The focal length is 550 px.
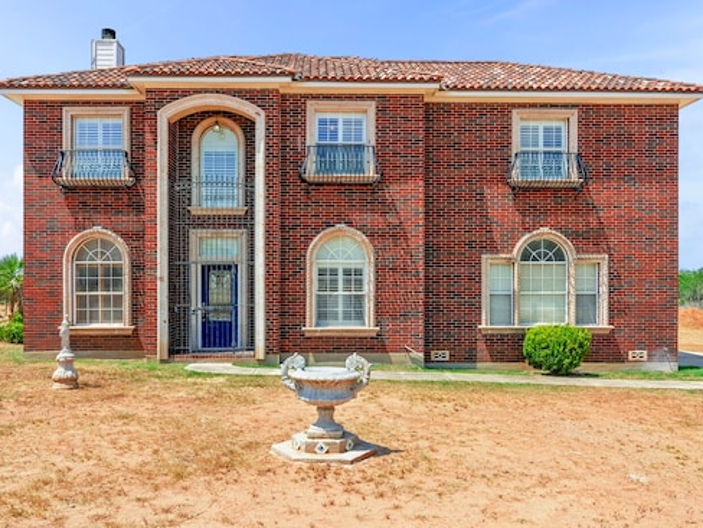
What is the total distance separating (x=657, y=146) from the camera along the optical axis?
550 inches

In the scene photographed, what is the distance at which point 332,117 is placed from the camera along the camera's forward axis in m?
13.4

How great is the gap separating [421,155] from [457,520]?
31.9 feet

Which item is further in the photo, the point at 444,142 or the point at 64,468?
the point at 444,142

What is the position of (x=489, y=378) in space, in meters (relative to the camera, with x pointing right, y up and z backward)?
(3.05, -2.54, -12.33)

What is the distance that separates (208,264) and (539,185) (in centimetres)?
846

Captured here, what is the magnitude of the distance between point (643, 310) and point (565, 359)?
2.84 meters

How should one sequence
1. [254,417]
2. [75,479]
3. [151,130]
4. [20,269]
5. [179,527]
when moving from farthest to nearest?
[20,269]
[151,130]
[254,417]
[75,479]
[179,527]

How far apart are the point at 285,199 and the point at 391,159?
2.72 m

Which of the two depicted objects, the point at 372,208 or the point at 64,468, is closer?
the point at 64,468

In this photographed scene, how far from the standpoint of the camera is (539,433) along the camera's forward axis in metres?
7.91

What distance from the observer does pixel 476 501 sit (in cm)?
532

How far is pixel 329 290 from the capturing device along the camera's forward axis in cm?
1339

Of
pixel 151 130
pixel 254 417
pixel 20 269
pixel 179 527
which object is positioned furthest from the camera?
pixel 20 269

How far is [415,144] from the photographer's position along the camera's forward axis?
1329cm

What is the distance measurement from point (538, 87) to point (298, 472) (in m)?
11.1

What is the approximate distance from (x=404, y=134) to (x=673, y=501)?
382 inches

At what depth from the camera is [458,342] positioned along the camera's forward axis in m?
13.7

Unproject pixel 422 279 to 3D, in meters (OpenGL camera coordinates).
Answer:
(1.71, -0.36, -13.35)

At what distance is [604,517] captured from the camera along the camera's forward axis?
16.6ft

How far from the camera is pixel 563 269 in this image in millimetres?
13999

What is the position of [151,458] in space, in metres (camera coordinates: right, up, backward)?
(-2.34, -2.27, -6.37)

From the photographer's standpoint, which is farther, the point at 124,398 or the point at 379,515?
the point at 124,398
